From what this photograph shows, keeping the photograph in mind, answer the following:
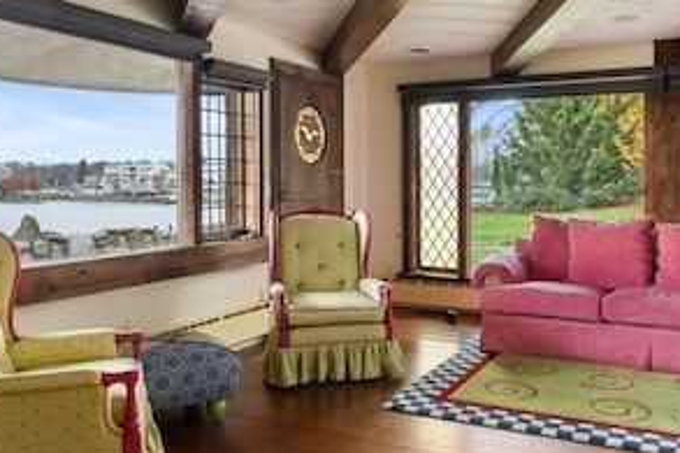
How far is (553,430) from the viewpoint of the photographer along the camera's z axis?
2981 millimetres

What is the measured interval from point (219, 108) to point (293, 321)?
5.66 feet

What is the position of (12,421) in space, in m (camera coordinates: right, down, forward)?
(-1.10, 0.65, 2.23)

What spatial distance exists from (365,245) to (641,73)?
269 cm

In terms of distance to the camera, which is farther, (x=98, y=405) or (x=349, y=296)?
(x=349, y=296)

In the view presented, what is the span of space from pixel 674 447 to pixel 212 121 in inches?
134

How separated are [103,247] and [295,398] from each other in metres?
1.41

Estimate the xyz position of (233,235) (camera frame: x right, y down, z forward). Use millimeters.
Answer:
(-771, 52, 4647)

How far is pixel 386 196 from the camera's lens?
5966 mm

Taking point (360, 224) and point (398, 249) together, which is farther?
point (398, 249)

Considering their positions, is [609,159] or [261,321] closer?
[261,321]

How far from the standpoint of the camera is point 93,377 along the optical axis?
7.33 ft

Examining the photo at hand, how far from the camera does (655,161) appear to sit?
15.9ft

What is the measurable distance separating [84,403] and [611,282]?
134 inches

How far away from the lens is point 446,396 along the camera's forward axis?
3489mm

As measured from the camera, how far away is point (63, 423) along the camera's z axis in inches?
89.1

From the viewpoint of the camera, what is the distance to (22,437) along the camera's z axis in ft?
7.34

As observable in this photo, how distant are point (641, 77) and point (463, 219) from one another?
1.94 metres

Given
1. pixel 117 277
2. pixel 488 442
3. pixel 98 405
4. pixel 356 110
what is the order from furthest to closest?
pixel 356 110 → pixel 117 277 → pixel 488 442 → pixel 98 405

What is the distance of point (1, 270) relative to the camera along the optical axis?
2.67m

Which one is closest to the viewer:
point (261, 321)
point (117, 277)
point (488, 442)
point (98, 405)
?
point (98, 405)

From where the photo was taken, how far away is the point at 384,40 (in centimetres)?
494

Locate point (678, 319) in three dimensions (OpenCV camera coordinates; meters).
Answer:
(2.10, 0.56, 3.79)
